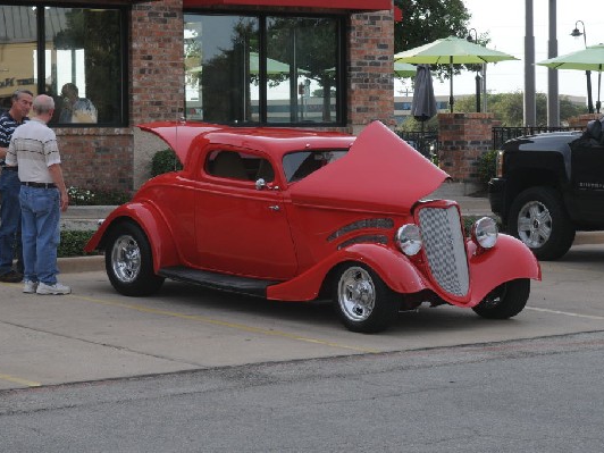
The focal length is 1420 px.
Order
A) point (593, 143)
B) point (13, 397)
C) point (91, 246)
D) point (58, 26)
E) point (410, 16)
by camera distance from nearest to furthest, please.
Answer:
point (13, 397)
point (91, 246)
point (593, 143)
point (58, 26)
point (410, 16)

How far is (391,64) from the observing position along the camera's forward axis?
23707mm

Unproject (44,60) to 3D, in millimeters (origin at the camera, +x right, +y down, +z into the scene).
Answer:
(-3888, -2506, 21473)

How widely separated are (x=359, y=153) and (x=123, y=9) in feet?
35.9

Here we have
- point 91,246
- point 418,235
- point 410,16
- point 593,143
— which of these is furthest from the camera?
point 410,16

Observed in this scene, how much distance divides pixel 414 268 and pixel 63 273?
208 inches

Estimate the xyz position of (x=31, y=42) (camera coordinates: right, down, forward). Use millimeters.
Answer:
(-4067, -2762, 21334)

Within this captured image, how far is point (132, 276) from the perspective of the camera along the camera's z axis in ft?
42.8

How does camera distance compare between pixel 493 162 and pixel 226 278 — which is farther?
pixel 493 162

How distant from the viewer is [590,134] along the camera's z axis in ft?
52.7

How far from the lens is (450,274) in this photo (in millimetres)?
11240

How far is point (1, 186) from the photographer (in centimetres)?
1371

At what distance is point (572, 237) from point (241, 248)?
568cm

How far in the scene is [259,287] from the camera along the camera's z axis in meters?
11.8

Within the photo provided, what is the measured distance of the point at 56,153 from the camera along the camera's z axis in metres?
12.8

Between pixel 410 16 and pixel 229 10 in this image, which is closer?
pixel 229 10

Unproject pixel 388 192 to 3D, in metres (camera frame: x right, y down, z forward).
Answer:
(0.69, -0.27, 11.27)

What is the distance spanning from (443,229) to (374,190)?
64 cm

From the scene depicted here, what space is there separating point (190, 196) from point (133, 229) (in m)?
0.69

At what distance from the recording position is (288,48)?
2328cm

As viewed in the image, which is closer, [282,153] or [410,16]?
[282,153]

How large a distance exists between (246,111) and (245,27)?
4.44 ft

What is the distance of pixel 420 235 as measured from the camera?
435 inches
